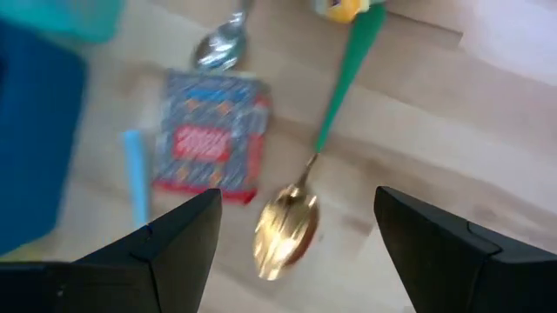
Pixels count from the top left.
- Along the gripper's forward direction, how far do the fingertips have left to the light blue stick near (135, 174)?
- 11.2 cm.
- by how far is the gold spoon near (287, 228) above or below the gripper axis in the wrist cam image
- Down: 5.8 cm.
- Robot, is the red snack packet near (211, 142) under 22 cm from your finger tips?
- Yes.
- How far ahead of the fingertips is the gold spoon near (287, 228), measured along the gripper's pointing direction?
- 6.5 cm.
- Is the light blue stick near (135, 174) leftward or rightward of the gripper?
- Left.
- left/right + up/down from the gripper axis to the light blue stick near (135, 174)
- Left: 12.6 cm; down: 4.0 cm.
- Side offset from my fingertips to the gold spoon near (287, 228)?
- Left: 0.4 cm.
